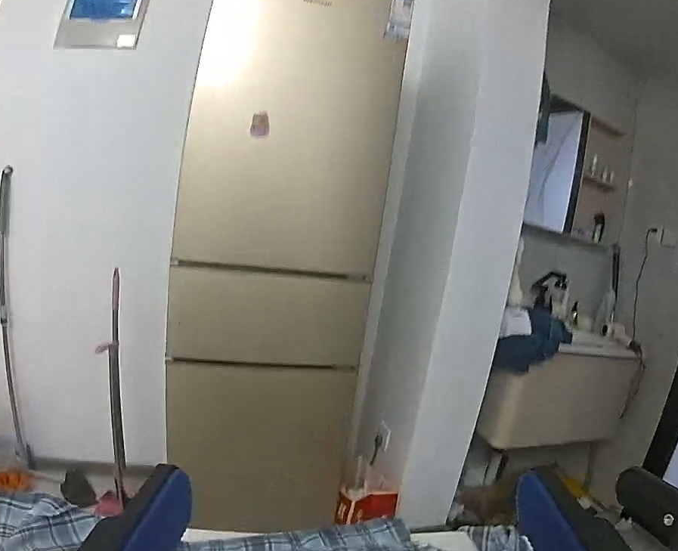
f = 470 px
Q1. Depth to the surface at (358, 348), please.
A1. About 4.1 feet.

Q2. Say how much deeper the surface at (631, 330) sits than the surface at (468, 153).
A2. About 1.9 feet.

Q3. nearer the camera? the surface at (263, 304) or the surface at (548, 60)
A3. The surface at (263, 304).

